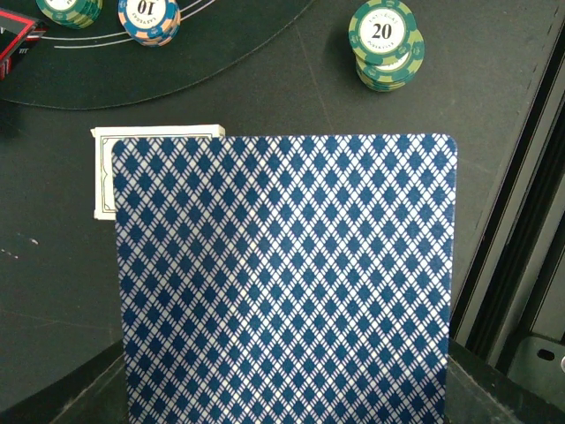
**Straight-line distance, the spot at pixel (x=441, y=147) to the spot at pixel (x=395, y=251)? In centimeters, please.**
2.0 centimetres.

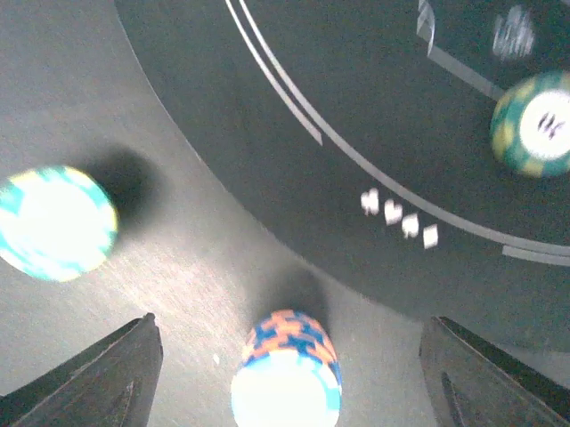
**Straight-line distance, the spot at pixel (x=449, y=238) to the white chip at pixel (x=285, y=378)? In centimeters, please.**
9.6 centimetres.

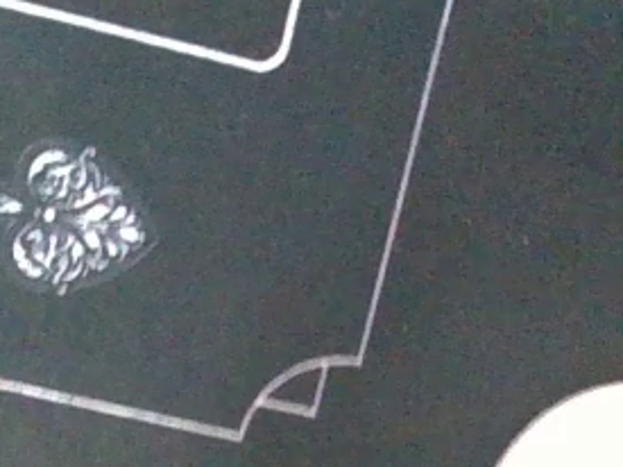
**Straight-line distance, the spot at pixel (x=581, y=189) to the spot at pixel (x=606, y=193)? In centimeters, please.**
0.4 centimetres.

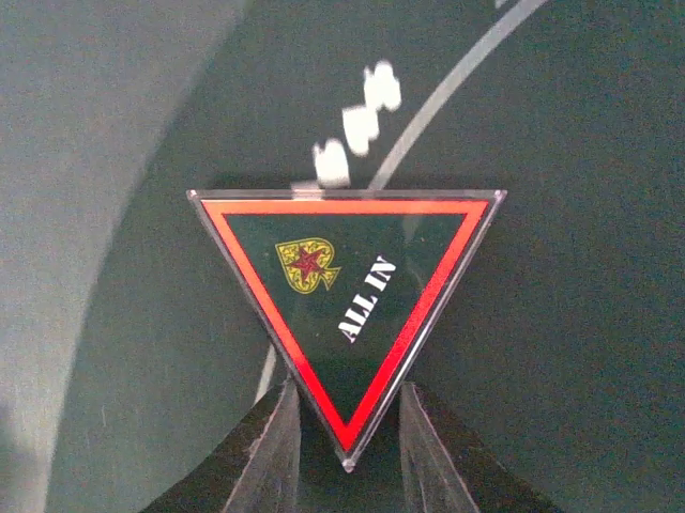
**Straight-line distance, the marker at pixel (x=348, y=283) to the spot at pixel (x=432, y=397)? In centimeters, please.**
2.8 centimetres.

